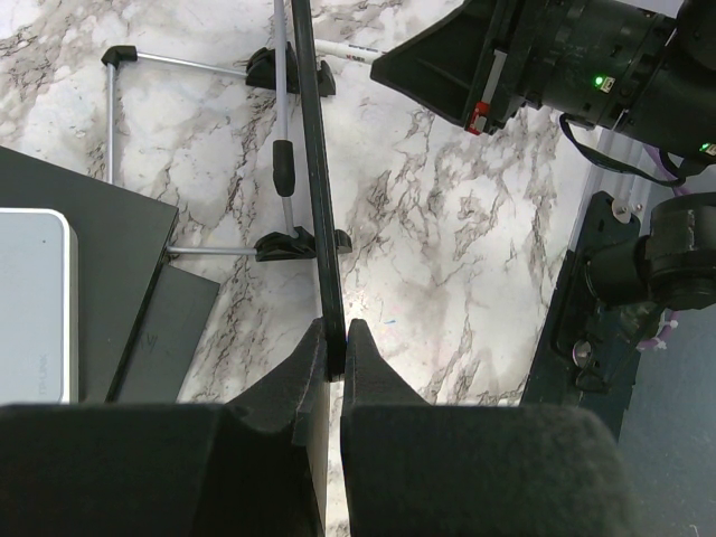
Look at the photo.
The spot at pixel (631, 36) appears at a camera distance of 20.7cm.
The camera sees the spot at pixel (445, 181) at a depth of 41.3cm.
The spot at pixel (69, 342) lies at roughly 21.3cm from the camera.
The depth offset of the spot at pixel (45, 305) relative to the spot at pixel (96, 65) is -10.2cm.
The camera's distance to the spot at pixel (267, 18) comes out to 37.4cm.
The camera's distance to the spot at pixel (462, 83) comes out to 25.9cm.
